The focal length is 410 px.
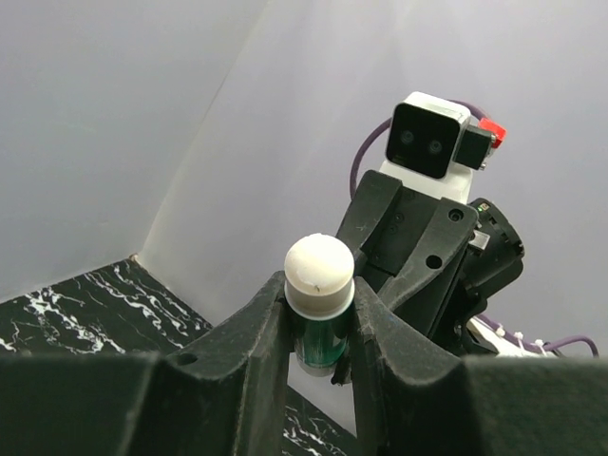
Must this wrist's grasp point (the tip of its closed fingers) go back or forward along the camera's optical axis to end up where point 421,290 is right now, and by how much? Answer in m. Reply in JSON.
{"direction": "forward", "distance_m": 0.065}

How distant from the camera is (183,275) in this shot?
38.48 inches

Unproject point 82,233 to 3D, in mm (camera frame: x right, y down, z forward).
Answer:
(-405, 10, 771)

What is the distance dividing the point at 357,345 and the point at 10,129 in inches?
23.30

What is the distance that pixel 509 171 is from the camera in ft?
2.318

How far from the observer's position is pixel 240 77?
33.27 inches

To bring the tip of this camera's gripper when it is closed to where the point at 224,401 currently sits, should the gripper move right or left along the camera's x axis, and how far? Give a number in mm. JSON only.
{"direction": "left", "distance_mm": 16}

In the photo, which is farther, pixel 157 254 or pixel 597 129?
pixel 157 254

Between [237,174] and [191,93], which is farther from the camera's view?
[237,174]

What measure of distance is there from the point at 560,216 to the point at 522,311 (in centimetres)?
19.2

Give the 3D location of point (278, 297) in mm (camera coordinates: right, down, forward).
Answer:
(-7, 20, 117)

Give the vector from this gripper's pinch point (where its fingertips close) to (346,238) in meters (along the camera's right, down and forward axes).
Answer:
(0.017, -0.013, 0.067)

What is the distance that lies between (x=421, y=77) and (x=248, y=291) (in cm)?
57.1

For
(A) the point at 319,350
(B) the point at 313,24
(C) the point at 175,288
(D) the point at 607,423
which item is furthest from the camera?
(C) the point at 175,288

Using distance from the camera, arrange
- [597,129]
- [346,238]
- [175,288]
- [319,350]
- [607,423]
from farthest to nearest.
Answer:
[175,288] → [597,129] → [346,238] → [319,350] → [607,423]

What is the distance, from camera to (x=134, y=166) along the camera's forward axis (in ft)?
2.599

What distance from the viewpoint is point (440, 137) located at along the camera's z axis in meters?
0.241

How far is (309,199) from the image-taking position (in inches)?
33.50

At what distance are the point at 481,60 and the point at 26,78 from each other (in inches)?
26.36

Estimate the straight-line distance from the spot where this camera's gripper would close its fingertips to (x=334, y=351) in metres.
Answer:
0.029

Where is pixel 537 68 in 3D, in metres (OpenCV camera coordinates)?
(0.388, -0.264, 0.658)

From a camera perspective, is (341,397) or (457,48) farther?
(341,397)

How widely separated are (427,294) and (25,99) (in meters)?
0.552

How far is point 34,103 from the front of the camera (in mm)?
538

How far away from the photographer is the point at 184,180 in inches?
36.79

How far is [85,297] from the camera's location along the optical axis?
78.4cm

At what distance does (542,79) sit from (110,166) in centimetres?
75.1
